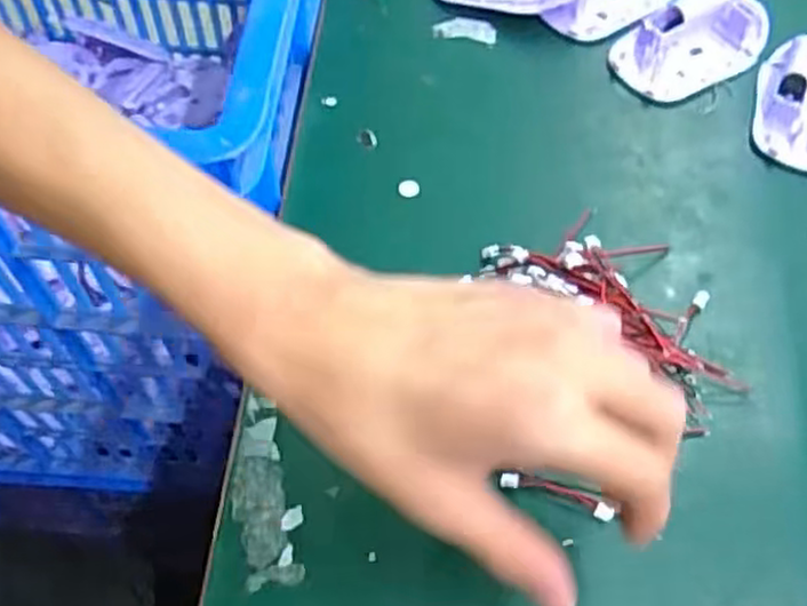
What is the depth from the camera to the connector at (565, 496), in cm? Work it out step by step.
Edges: (497, 475), (617, 513)
Physical span across the line of sight ≈ 5.3 cm
Apparent span = √((617 - 497)² + (513 - 475)²) = 126 px
Focal length ≈ 810 px
Distance from the camera = focal length · physical span / apparent span = 810 · 5.3 / 126 = 34.1 cm
